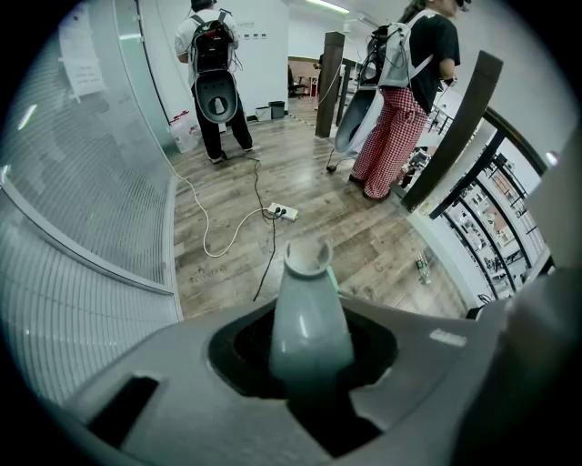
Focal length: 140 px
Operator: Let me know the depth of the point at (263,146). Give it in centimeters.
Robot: 148
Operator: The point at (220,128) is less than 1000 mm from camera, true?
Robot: no
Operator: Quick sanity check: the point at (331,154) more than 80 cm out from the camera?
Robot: yes
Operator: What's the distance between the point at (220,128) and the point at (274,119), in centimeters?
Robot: 96
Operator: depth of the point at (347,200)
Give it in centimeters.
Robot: 103
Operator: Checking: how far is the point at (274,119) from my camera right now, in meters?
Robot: 2.08
